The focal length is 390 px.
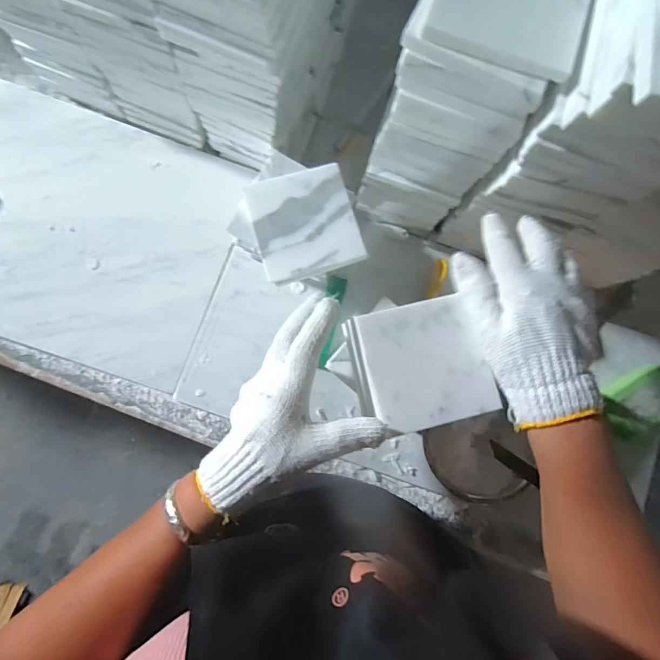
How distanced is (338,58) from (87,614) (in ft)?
2.08

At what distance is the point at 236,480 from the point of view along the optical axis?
0.28 metres

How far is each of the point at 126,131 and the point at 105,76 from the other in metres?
0.07

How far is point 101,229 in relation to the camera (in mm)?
487

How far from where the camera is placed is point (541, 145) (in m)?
0.28

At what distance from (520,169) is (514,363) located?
15.7 cm

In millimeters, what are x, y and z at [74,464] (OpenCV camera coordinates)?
(-766, 403, 1163)

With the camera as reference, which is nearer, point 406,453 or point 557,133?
point 557,133

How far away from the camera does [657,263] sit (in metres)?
0.40

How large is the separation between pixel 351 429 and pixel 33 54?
1.744ft

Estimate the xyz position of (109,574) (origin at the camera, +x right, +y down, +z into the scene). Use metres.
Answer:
(-0.158, 0.176, 0.279)

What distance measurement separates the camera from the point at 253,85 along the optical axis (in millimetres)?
357

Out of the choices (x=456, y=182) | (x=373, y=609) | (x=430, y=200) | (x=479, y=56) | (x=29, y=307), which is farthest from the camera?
(x=29, y=307)

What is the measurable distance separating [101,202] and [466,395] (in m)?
0.48

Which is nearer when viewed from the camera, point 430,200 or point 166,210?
point 430,200

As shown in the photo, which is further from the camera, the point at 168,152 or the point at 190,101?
the point at 168,152

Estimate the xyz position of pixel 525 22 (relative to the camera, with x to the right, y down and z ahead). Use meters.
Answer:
(0.128, -0.201, 0.255)

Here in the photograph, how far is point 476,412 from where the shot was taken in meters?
0.32

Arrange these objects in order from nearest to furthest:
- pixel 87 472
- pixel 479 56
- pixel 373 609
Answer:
pixel 373 609
pixel 479 56
pixel 87 472

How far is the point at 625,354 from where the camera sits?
20.59 inches

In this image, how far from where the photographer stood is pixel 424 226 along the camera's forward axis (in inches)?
19.26

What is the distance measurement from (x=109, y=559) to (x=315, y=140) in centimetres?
50.8

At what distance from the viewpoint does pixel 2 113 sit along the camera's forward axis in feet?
1.56
